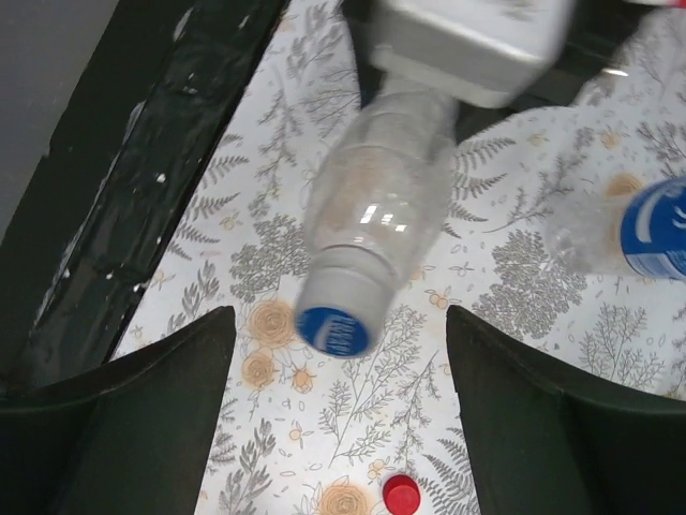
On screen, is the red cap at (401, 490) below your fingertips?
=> Yes.
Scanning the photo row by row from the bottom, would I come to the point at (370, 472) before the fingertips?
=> Yes.
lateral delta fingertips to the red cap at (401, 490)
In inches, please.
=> About 2.0 in to the right, I think.
